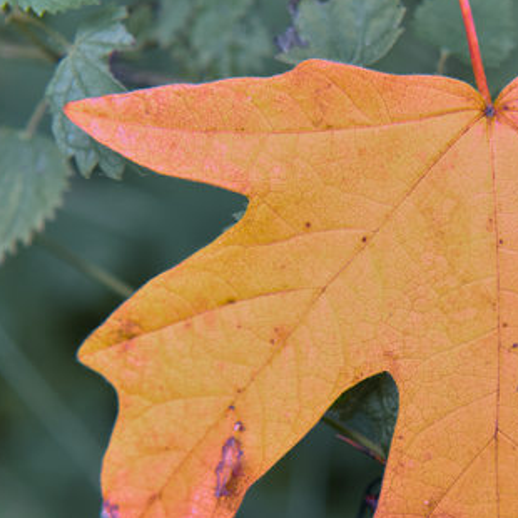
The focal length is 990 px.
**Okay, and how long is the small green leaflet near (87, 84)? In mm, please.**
Roughly 42 millimetres at its longest.

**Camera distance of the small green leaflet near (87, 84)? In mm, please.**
It's roughly 246 millimetres from the lens.

